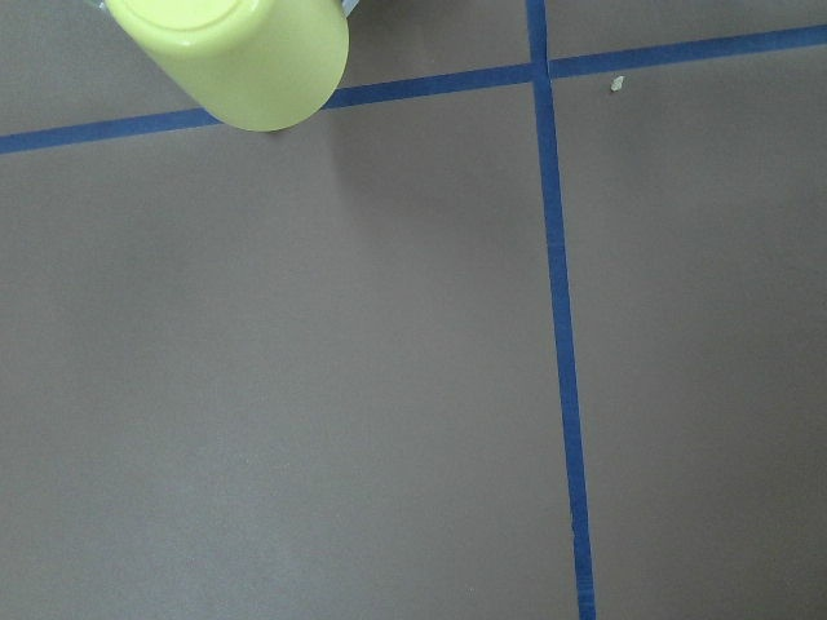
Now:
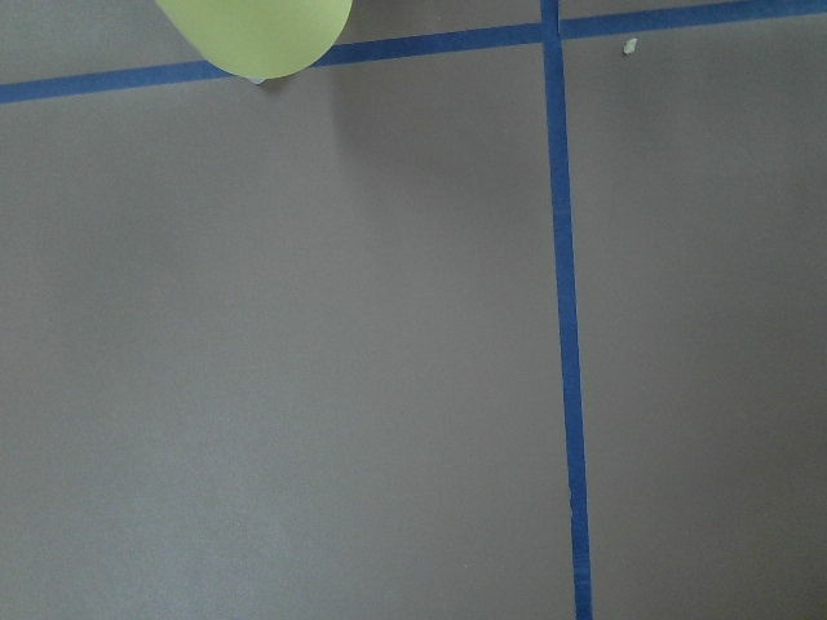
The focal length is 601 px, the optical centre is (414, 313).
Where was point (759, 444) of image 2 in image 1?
[756, 466]
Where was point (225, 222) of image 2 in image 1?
[231, 260]
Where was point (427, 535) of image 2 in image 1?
[432, 559]
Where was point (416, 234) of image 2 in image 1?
[415, 267]
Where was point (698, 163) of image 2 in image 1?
[687, 193]
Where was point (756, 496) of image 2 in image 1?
[755, 516]
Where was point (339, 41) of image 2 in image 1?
[339, 86]
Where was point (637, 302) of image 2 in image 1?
[632, 329]
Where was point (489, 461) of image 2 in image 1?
[491, 486]
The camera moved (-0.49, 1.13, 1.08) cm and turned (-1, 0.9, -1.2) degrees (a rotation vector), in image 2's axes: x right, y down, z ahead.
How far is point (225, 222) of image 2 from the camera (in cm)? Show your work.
Match in image 1: (231, 260)
Lens distortion: small
Corrected for the turn = (231, 260) rotated by (1, -0.9, 1.2) degrees = (222, 245)
Parallax in y = 245 - 222 = 23 px
Pixels from centre = 245 - 313 = -68 px
Depth = (focal length × move down - pixels from centre × move ahead) / parallax = (601 × 1.13 - (-68) × 1.08) / 23 = (679.13 - (-73.44)) / 23 = 752.57 / 23 = 32.7 cm
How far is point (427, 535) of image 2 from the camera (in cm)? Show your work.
Match in image 1: (432, 559)
Lens distortion: small
Corrected for the turn = (432, 559) rotated by (1, -0.9, 1.2) degrees = (417, 547)
Parallax in y = 547 - 535 = 12 px
Pixels from centre = 547 - 313 = 234 px
Depth = (focal length × move down - pixels from centre × move ahead) / parallax = (601 × 1.13 - 234 × 1.08) / 12 = (679.13 - 252.72) / 12 = 426.41 / 12 = 35.5 cm
